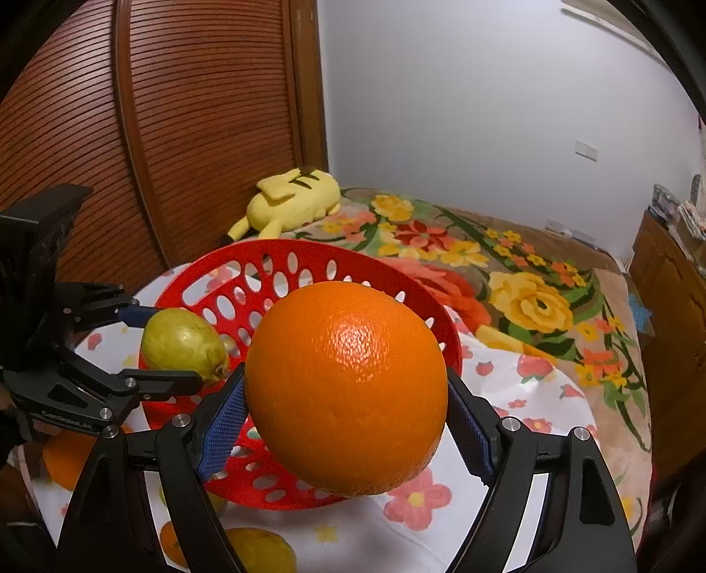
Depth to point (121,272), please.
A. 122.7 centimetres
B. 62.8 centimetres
B
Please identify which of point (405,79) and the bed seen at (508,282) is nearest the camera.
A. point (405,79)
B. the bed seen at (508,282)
B
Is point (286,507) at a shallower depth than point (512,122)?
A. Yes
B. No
A
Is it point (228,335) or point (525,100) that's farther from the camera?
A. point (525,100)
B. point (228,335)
A
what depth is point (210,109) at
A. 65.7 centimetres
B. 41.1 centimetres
A
